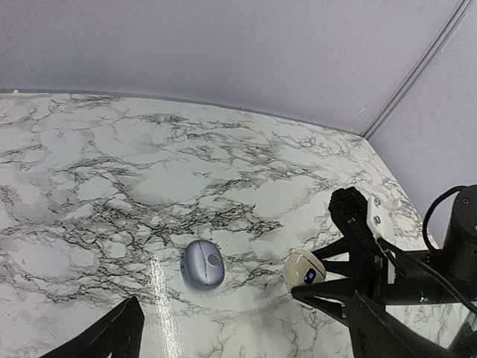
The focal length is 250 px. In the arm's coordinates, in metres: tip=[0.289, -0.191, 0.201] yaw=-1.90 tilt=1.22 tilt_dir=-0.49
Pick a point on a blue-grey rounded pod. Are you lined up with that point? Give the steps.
Blue-grey rounded pod: at (202, 265)
Going straight down, the gripper lands at: (172, 349)
Gap right in the picture ≈ 0.019 m
Gap up in the picture ≈ 0.098 m
Picture right, in the arm's axes = (cos(yaw), sin(yaw)) = (cos(-1.90), sin(-1.90)) = (-0.323, -0.946)
Picture up, in the arm's axes = (-sin(yaw), cos(yaw)) = (0.946, -0.323)
Move = gap right × picture right + gap up × picture up = 0.019 × (-0.323, -0.946) + 0.098 × (0.946, -0.323) = (0.087, -0.050) m
Goal = tip + move = (0.289, -0.191) + (0.087, -0.050) = (0.376, -0.241) m
Distance to move = √(0.087² + (-0.050)²) = 0.100 m
Lined up (within 0.02 m)? 0.100 ≥ 0.02, so no
